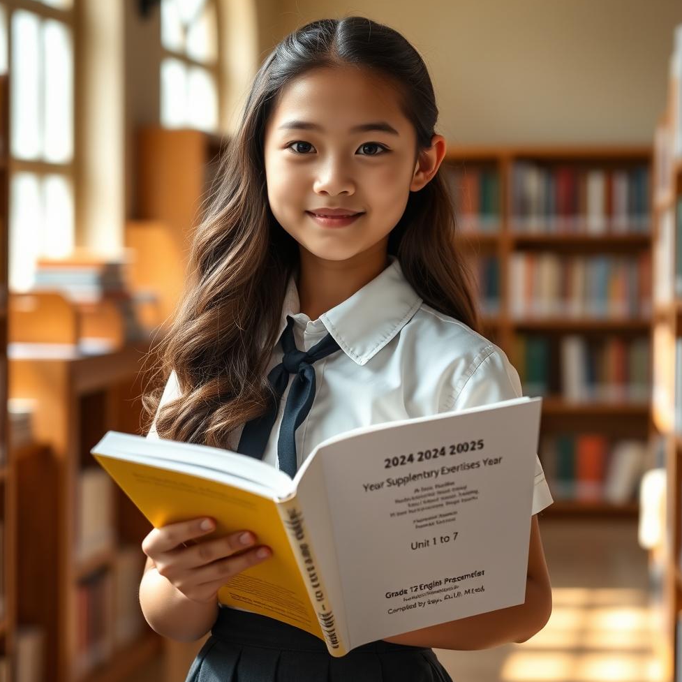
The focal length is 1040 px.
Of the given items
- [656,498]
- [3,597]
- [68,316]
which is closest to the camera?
[3,597]

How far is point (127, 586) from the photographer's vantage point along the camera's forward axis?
352 cm

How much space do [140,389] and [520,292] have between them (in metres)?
2.85

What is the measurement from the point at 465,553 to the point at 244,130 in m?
0.56

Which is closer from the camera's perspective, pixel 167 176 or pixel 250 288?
pixel 250 288

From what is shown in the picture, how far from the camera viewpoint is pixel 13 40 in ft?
11.3

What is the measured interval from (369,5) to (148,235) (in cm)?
274

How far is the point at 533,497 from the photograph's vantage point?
1.02 m

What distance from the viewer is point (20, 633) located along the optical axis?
2899mm

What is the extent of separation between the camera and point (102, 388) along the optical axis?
3.34m

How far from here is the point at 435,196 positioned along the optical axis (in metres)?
1.26

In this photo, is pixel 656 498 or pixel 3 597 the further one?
pixel 656 498

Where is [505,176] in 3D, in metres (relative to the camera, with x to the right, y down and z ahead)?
(0.94, -0.94, 5.92)

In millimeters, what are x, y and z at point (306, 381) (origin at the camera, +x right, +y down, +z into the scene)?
(-38, 44, 1138)

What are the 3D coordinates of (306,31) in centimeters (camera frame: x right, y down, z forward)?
(-4, -35, 117)

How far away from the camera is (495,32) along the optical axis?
612cm

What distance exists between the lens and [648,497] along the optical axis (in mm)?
3791

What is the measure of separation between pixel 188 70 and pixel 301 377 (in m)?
4.13

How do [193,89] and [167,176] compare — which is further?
[193,89]

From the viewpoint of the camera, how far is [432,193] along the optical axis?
4.13ft

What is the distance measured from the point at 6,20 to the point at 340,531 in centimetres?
295

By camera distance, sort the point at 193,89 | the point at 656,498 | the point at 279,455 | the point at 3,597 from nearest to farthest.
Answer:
the point at 279,455 → the point at 3,597 → the point at 656,498 → the point at 193,89

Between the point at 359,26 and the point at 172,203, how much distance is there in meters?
3.13
